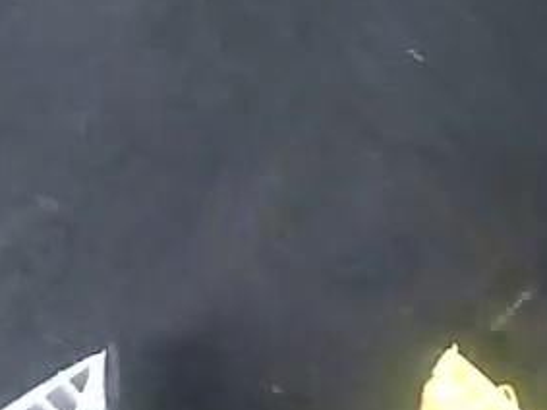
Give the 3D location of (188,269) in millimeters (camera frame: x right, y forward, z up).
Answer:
(-14, 140, -10)

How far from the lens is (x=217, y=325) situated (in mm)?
140

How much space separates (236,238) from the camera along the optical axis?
0.14 meters

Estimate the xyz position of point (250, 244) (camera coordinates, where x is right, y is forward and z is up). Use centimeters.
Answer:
(-0.4, 14.2, -0.6)

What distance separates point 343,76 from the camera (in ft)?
0.48

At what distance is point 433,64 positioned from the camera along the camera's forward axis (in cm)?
15.0

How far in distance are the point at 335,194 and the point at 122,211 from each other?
35 millimetres

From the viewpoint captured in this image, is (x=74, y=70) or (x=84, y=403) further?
(x=74, y=70)

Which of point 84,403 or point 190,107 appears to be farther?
point 190,107

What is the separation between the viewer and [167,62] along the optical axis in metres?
0.14

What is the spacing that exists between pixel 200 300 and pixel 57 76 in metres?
0.04

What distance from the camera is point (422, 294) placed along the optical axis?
0.15 meters

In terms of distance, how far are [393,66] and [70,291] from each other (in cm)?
6.4

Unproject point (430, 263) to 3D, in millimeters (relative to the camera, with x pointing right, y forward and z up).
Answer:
(26, 149, -10)

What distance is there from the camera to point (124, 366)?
13.7 cm

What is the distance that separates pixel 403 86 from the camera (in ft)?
0.49

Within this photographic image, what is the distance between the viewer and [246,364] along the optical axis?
0.14 metres

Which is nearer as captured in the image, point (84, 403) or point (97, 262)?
point (84, 403)

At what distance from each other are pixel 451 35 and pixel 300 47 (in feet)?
0.09

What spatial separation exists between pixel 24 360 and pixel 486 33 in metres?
0.09

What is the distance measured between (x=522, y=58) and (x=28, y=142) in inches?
3.28
